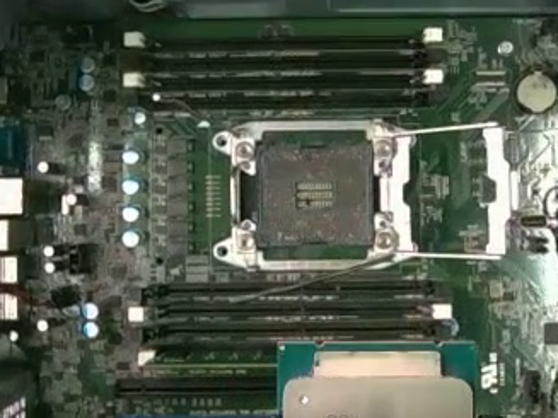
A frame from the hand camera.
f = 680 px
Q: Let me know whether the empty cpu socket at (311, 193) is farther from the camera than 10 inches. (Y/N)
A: Y
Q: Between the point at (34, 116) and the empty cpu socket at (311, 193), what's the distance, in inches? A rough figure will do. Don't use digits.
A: six inches
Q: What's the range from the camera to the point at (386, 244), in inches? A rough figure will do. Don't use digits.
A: thirteen inches
